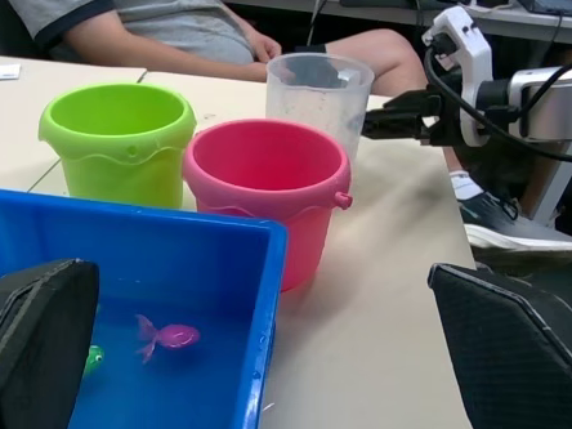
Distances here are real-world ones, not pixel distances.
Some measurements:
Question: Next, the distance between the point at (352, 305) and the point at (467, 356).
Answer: 11.5 inches

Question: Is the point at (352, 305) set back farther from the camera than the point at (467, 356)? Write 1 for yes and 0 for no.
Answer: 1

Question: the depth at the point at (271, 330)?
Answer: 9.2 inches

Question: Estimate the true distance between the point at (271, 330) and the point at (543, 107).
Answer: 12.9 inches

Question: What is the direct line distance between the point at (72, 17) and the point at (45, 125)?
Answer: 24.1 inches

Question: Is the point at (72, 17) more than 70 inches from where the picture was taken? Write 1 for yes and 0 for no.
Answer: 0

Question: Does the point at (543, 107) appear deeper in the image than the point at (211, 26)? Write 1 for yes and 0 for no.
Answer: 0

